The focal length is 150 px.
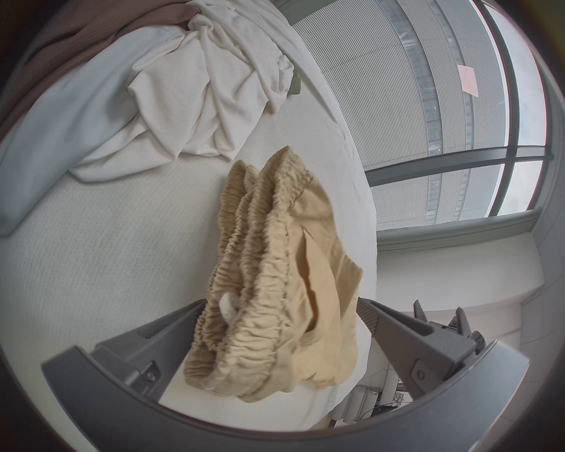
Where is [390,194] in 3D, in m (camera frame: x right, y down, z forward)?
(1.044, -0.309, 1.265)

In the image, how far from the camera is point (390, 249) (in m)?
1.649

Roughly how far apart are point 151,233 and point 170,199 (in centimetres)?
2.7

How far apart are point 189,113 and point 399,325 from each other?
0.167m

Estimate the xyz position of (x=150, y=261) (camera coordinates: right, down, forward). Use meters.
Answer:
(-0.082, 0.022, 0.075)

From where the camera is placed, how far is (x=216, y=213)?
4.65 inches

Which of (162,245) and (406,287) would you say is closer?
(162,245)

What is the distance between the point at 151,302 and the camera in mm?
70

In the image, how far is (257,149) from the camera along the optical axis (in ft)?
0.524

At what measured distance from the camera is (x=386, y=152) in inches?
41.99

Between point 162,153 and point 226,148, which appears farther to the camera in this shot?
point 226,148

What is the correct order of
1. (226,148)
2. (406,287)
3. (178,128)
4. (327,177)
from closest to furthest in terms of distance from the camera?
(178,128), (226,148), (327,177), (406,287)

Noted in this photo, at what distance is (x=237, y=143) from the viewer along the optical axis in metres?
0.123

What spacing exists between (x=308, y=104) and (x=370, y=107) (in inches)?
37.59

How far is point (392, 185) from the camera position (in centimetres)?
118.9

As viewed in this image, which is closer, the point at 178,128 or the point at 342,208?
the point at 178,128

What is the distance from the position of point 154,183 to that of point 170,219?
0.028 metres

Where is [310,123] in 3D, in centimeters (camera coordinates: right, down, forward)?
(6.4, -22.9, 29.6)

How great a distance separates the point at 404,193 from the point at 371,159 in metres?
0.474

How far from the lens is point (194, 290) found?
9.5 cm

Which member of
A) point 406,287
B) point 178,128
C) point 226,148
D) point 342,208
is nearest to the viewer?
point 178,128

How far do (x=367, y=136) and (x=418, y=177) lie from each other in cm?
56.3

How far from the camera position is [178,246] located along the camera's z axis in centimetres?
9.1
